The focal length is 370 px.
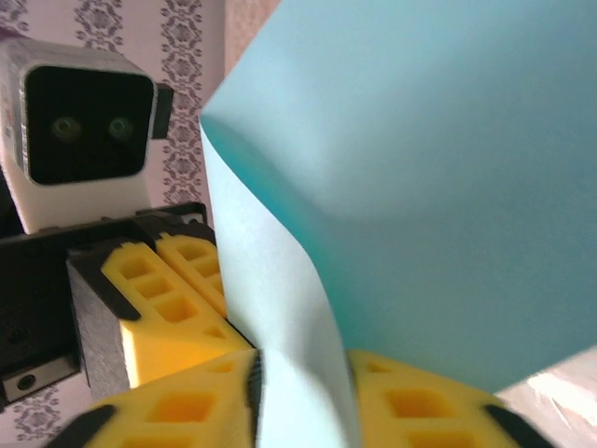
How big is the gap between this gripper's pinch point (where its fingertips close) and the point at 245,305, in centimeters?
2.2

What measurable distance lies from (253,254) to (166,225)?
0.225ft

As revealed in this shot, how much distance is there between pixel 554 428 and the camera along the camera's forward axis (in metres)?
0.136

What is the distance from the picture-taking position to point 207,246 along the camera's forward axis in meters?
0.143

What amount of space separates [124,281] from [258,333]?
4.9cm

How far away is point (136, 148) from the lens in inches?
5.79

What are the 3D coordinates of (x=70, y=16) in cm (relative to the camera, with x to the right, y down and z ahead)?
(-37.2, -34.5, 59.2)

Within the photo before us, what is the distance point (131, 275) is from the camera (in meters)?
0.126

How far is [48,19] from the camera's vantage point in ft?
1.909

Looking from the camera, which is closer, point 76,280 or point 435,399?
point 435,399

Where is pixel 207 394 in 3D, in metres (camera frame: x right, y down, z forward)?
(-0.017, 0.032, 0.070)

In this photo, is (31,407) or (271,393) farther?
(31,407)

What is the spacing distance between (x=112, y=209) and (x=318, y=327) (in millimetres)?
114

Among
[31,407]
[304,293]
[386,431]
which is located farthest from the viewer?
[31,407]

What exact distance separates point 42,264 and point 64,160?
38 mm

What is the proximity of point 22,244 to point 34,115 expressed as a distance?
0.141 feet

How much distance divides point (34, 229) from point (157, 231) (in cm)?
4.8

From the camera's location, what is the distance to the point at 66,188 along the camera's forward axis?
141 mm

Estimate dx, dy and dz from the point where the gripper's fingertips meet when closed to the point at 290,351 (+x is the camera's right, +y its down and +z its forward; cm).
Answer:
(-0.3, -0.4, 0.0)

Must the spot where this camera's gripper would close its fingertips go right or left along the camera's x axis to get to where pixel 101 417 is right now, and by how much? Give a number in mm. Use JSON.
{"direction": "left", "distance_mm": 34}

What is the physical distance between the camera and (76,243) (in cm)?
13.6

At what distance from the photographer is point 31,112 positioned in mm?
114

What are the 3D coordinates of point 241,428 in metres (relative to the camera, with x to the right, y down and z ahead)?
(-0.012, 0.040, 0.073)

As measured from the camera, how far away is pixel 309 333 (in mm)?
89

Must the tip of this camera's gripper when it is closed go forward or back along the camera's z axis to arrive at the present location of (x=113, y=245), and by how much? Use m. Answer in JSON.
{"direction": "forward", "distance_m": 0.040}

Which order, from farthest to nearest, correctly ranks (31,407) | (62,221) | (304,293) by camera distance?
(31,407) → (62,221) → (304,293)

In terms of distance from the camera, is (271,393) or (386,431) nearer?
(386,431)
